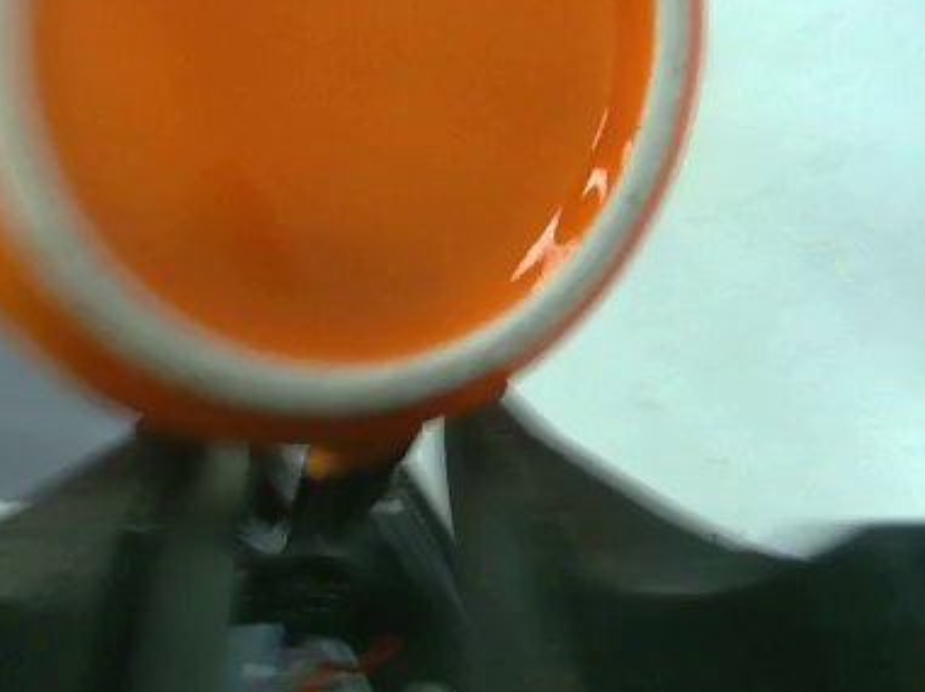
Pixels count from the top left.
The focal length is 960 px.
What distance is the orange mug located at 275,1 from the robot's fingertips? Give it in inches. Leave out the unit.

2.8

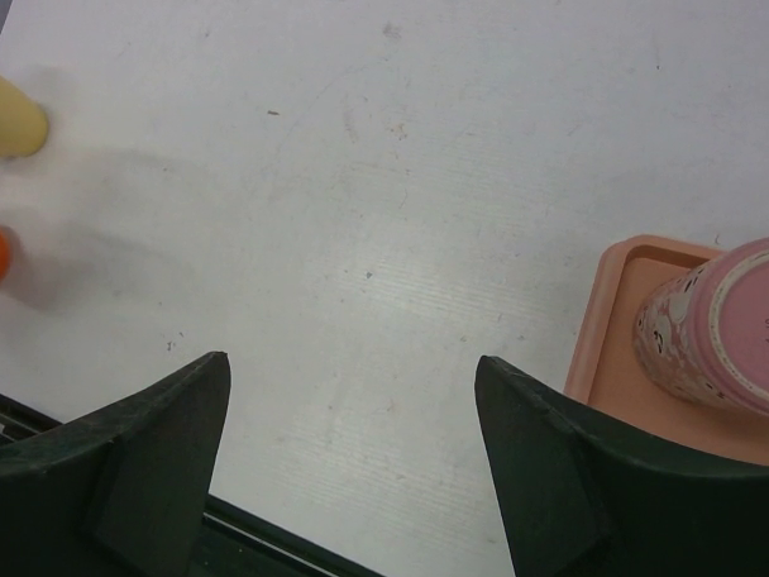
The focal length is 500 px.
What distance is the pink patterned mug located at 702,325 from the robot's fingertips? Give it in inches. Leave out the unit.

7.1

